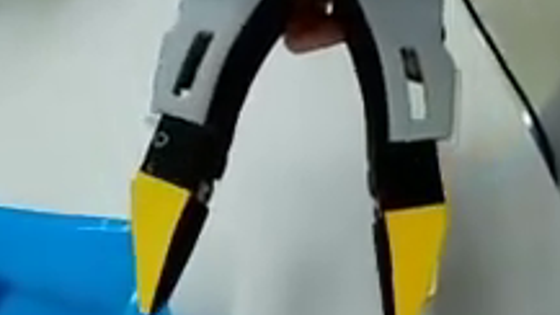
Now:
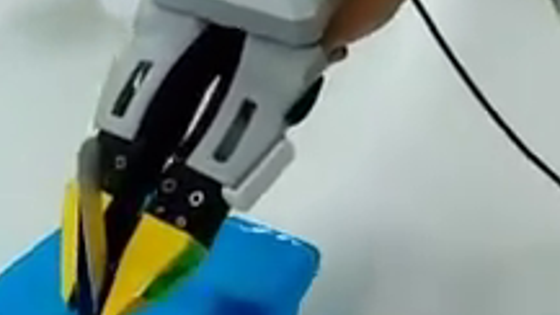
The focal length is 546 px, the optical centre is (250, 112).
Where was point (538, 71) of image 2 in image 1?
out of view
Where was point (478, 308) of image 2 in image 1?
hidden
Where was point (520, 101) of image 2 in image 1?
out of view
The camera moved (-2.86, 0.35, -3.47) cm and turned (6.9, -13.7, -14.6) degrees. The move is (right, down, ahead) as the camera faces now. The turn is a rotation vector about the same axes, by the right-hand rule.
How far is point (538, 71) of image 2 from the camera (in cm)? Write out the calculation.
In image 1: out of view, so can't triangulate
Estimated depth ~ 67.3 cm
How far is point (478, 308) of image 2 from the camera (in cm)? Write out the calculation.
In image 1: hidden, so can't triangulate
Estimated depth ~ 29.3 cm
